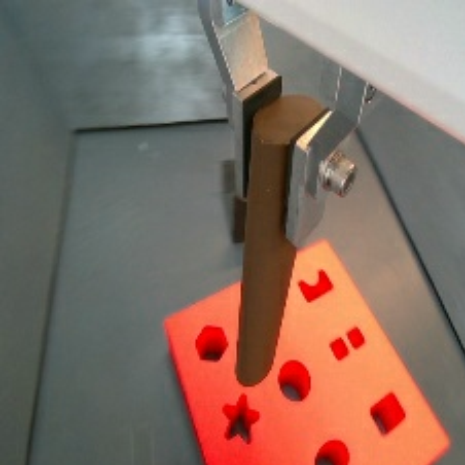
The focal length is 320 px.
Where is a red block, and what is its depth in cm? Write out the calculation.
Pixel: (338, 426)
Edges: (203, 453), (397, 356)
Apparent span = √((397 − 203)² + (453 − 356)²) = 217 px
Real span ≈ 22.8 cm
Distance from the camera = focal length × real span ÷ apparent span = 320 × 22.8 ÷ 217 = 33.6 cm
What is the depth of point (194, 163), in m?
0.570
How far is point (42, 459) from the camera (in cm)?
33.3
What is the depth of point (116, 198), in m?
0.514
